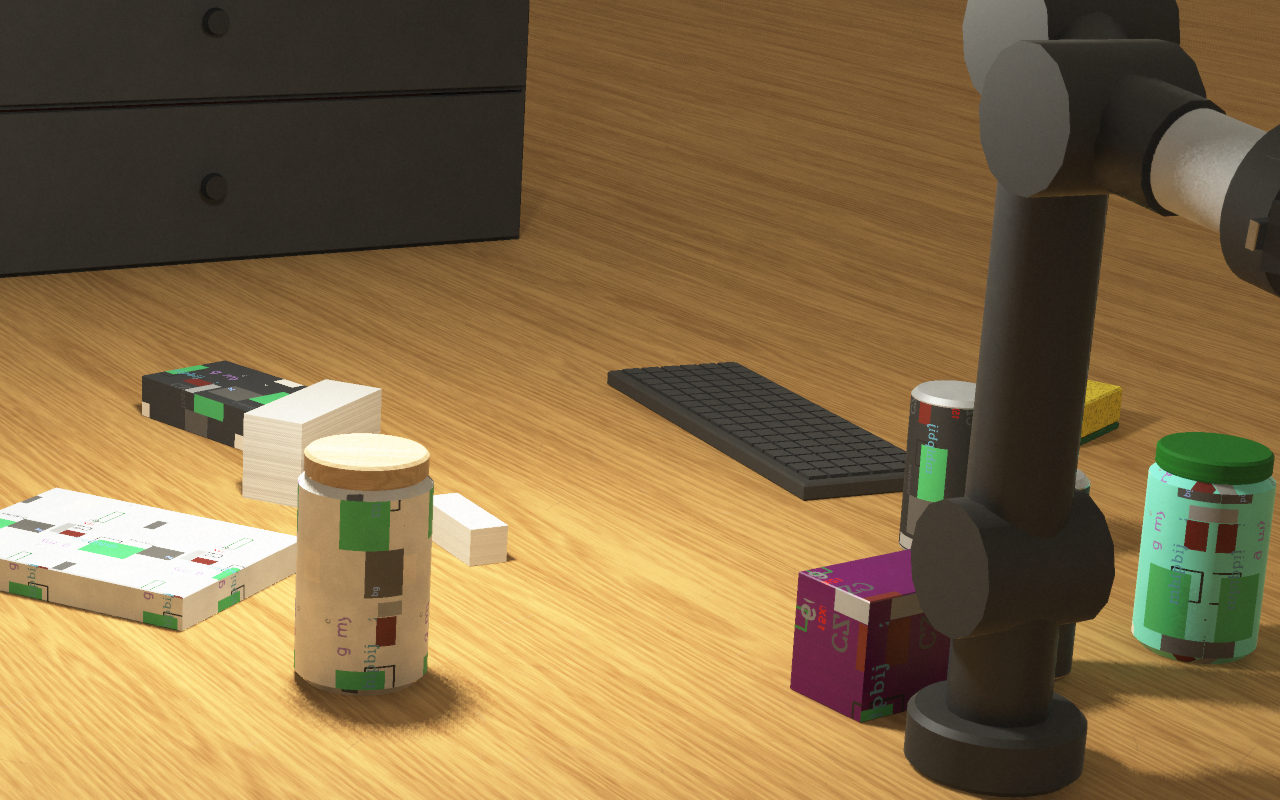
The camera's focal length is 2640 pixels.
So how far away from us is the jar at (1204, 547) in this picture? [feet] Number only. 5.6
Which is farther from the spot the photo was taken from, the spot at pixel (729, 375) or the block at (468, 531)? spot at pixel (729, 375)
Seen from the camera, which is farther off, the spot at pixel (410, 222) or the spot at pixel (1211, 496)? spot at pixel (410, 222)
